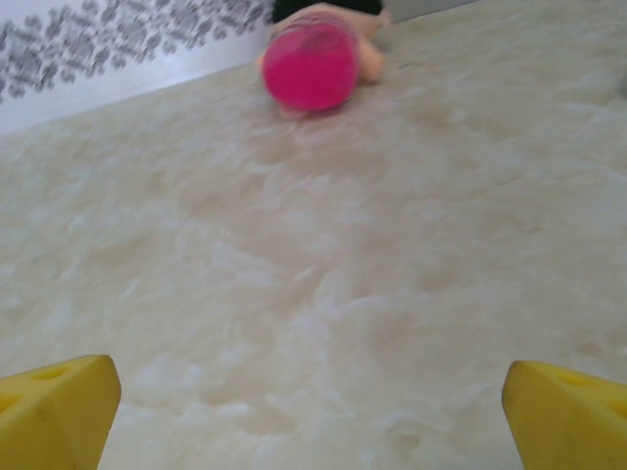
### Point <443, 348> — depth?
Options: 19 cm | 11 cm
19 cm

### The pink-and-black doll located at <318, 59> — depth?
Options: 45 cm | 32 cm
32 cm

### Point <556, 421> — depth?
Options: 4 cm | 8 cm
8 cm

